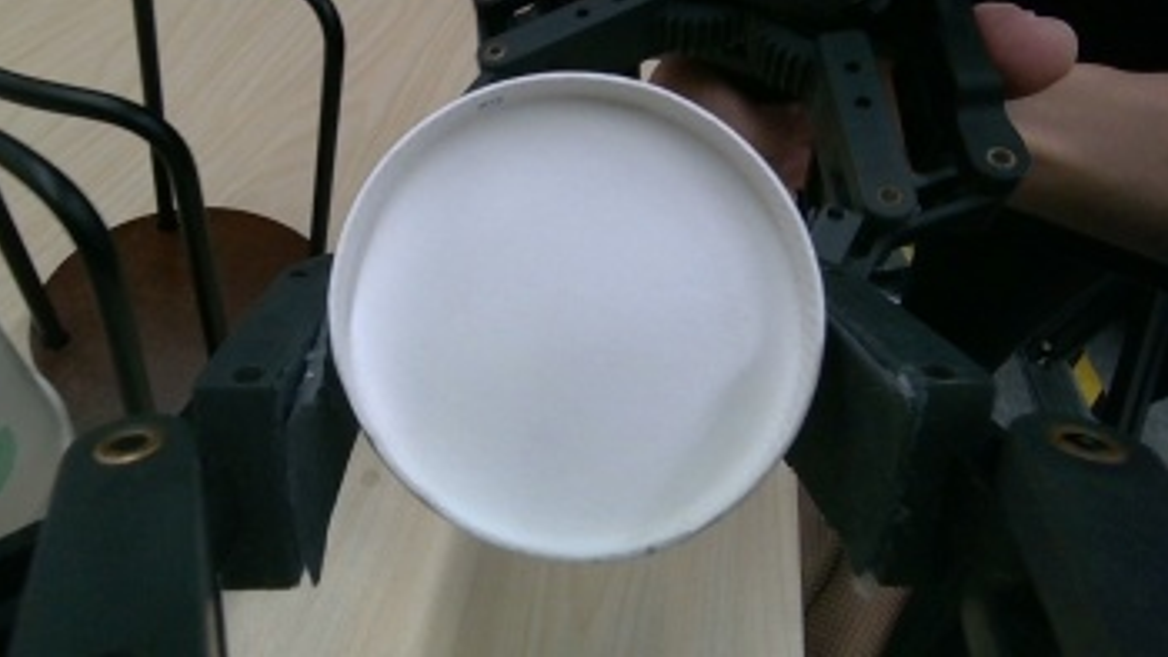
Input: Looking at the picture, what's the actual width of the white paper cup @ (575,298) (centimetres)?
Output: Approximately 5 centimetres.
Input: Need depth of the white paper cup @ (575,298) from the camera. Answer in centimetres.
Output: Approximately 8 centimetres.
